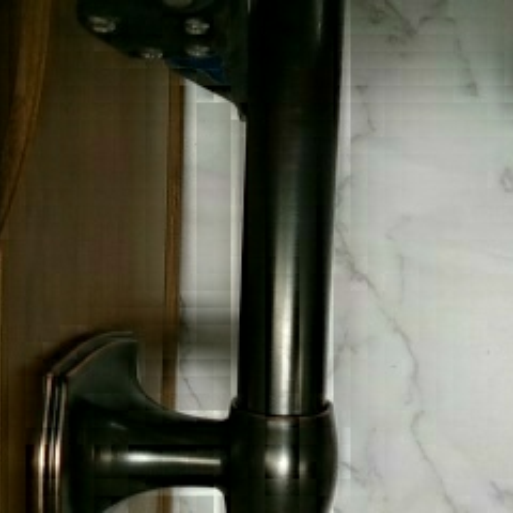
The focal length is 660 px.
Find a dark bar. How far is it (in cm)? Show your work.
Location: (293, 26)
Edges: (244, 205), (332, 208)
Apparent span = √((332 - 244)² + (208 - 205)²) = 88 px
Actual span ≈ 2.0 cm
Distance = focal length × actual span / apparent span = 660 × 2.0 / 88 = 15.0 cm
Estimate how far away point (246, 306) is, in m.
0.15
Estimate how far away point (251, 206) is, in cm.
15.0
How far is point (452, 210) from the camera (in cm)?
22.1
